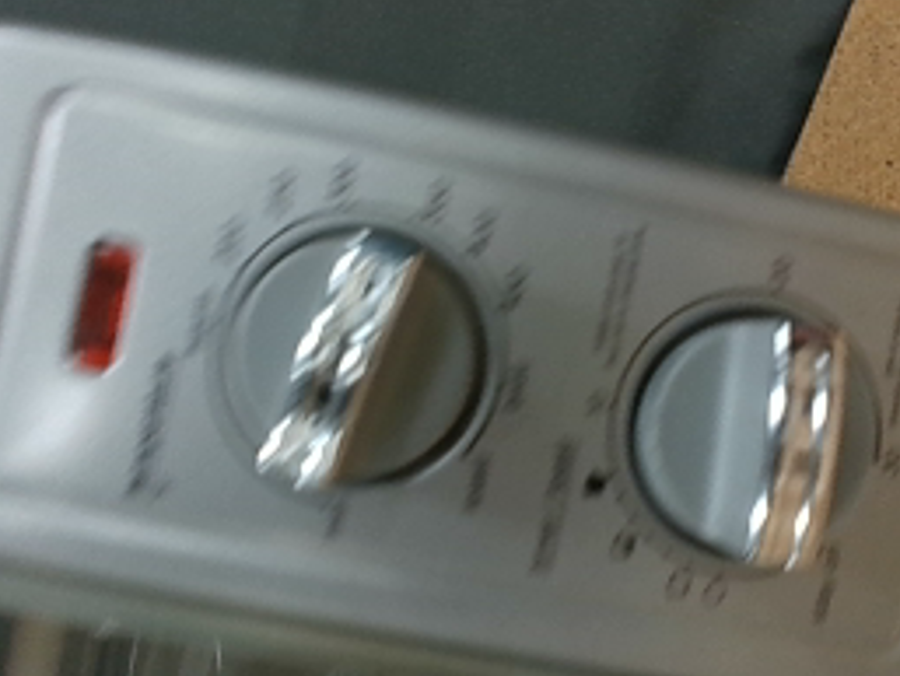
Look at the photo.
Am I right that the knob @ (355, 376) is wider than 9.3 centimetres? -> No.
